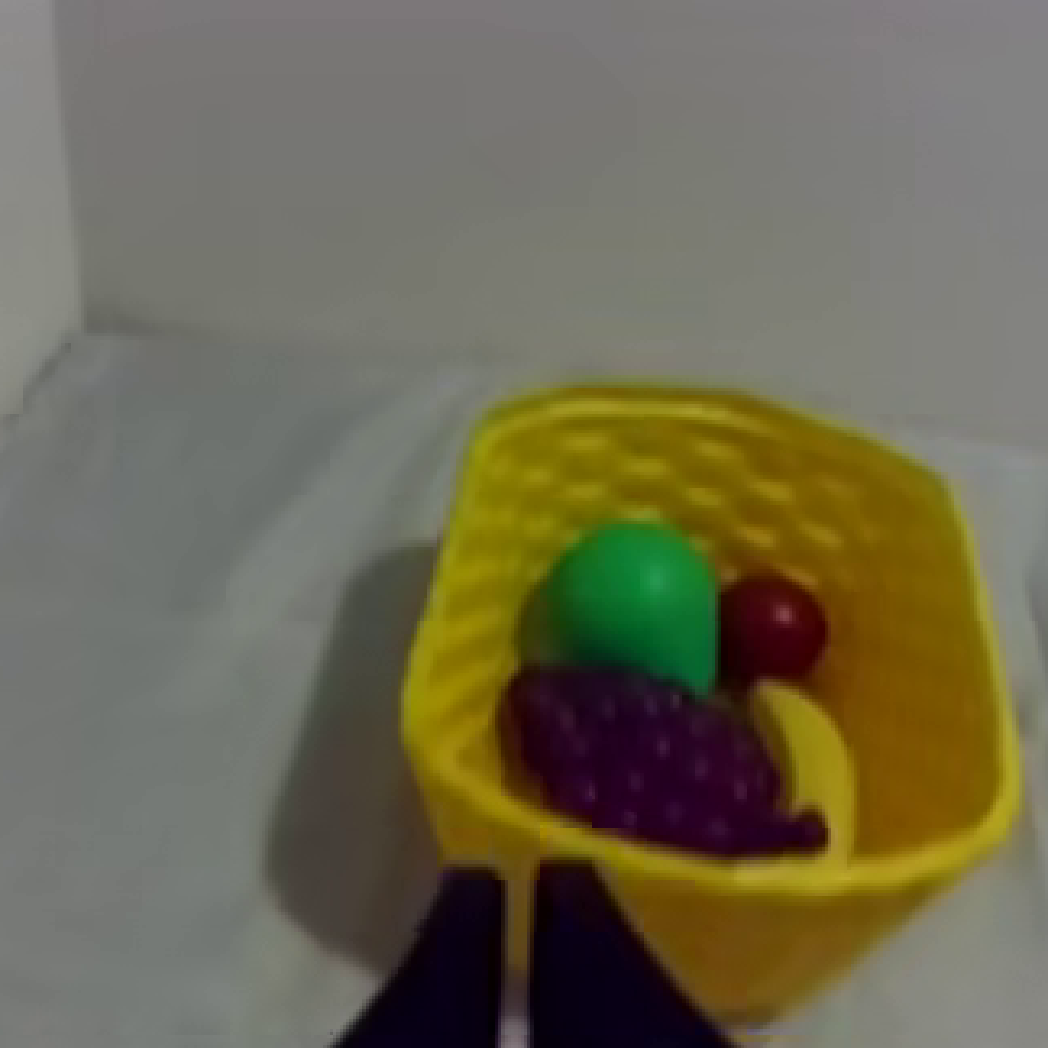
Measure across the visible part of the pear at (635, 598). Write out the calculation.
Real size ≈ 6.7 cm
Edge pixels: (548, 579), (715, 616)
Size in the image = √((715 - 548)² + (616 - 579)²) = 171 px
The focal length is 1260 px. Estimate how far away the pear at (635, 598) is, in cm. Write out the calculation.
Depth = focal length · real size / size in the image = 1260 · 6.7 / 171 = 49.4 cm
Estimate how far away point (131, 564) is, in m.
0.589
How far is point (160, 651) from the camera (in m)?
0.545
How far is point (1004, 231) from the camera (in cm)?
59.9
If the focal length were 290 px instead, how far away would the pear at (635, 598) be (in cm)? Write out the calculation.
Depth = focal length · real size / size in the image = 290 · 6.7 / 171 = 11.4 cm
